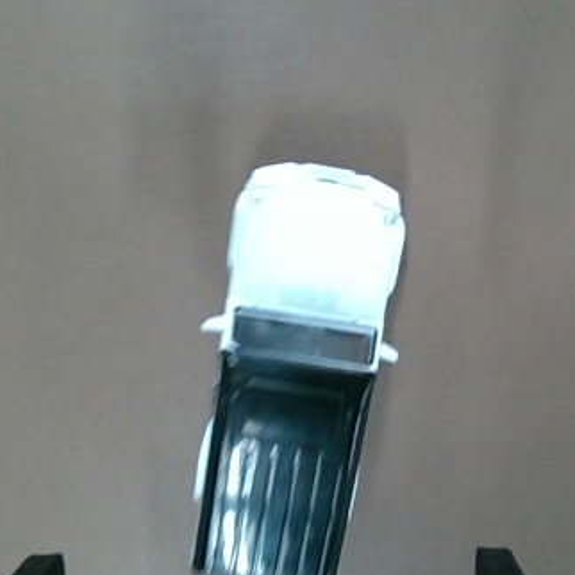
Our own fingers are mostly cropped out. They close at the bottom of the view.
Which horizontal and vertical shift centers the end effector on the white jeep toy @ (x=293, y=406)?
0.4 cm to the right; 3.2 cm up
